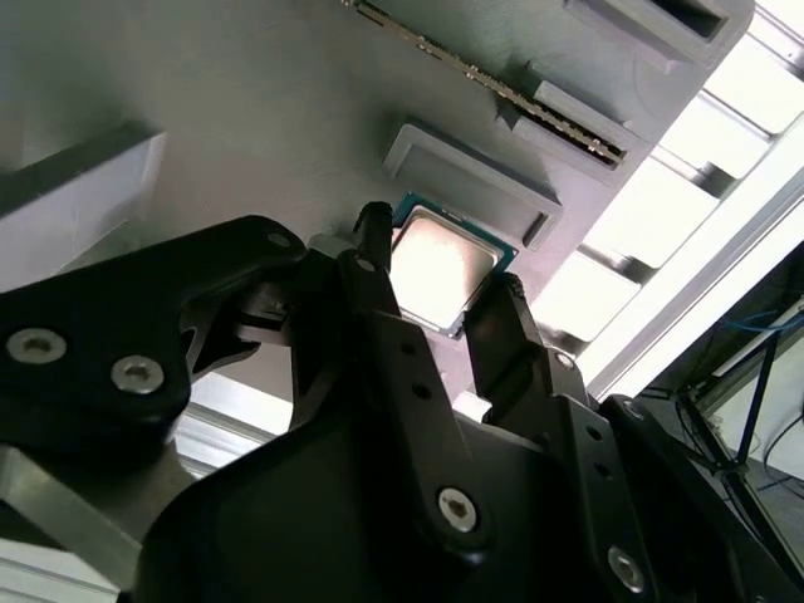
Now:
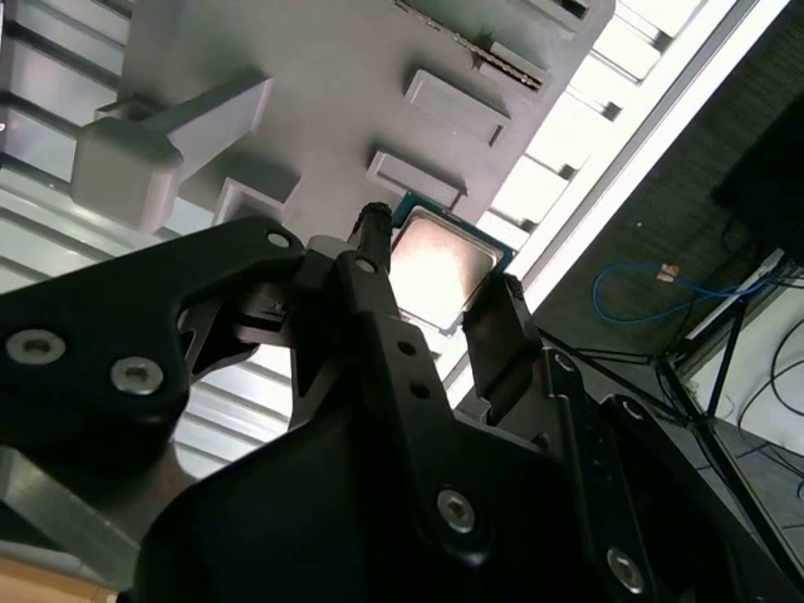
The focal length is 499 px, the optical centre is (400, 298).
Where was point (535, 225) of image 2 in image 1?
[585, 344]
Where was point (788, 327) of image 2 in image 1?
out of view
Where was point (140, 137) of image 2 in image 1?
out of view
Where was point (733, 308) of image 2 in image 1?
[765, 342]
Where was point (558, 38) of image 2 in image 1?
[646, 70]
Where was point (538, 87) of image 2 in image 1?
[617, 159]
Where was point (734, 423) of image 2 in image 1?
[759, 460]
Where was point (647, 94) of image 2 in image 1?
[783, 159]
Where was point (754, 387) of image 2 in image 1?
[782, 423]
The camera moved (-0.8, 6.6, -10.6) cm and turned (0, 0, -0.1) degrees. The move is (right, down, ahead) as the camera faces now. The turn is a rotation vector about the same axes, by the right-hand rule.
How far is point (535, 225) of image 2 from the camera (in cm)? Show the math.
In image 1: (585, 344)
Lens distortion: small
Without the rotation = (585, 344) rotated by (0, 0, 0.1) degrees = (585, 344)
Shift in y = 344 - 225 = 119 px
Pixels from centre = 344 - 298 = 46 px
Depth = (focal length * move down - pixels from centre * move ahead) / shift = (499 * 6.6 - 46 * (-10.6)) / 119 = (3293.4 - (-487.6)) / 119 = 3781 / 119 = 31.8 cm
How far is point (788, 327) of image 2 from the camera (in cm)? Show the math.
In image 1: out of view, so can't triangulate
Depth ≈ 116.8 cm
